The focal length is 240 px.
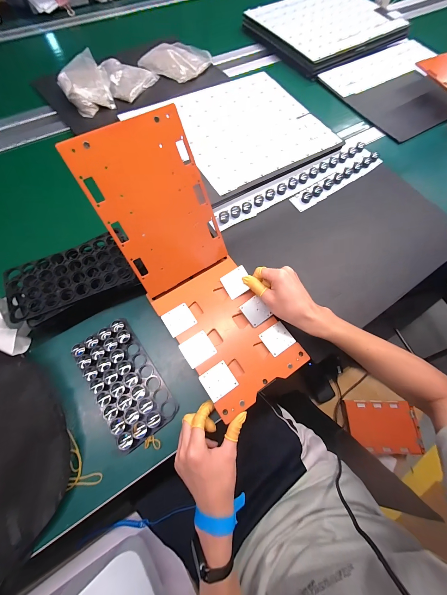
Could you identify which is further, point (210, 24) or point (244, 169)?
point (210, 24)

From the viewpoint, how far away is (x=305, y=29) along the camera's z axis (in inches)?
30.49

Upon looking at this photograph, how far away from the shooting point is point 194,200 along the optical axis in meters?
0.373

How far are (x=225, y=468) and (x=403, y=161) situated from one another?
816 millimetres

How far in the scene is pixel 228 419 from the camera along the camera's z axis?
349mm

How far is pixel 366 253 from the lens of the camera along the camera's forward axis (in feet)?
1.655

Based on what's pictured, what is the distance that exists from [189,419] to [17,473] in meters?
0.239

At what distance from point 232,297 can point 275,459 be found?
1.109 feet

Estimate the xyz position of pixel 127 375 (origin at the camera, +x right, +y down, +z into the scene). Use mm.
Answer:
(-156, 128, 384)

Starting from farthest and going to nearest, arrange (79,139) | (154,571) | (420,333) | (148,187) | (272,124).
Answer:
(420,333) → (272,124) → (154,571) → (148,187) → (79,139)

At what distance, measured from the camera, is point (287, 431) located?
1.646 feet

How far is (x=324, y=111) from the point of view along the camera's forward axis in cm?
71.8

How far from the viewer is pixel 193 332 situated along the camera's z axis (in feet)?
1.303

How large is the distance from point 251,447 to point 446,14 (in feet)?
7.318

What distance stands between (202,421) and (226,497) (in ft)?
0.322

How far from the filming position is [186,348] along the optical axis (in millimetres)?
385

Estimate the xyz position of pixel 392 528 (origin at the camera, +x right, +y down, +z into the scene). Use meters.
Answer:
(0.264, 0.360, 0.368)

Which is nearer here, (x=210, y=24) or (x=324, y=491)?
(x=324, y=491)

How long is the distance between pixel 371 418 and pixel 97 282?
984mm

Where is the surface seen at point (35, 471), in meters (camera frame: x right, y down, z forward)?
(-0.261, 0.241, 0.327)

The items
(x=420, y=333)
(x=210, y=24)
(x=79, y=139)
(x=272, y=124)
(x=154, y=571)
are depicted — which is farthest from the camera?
(x=420, y=333)

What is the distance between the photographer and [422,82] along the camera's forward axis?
726 millimetres

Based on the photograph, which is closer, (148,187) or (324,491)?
(148,187)
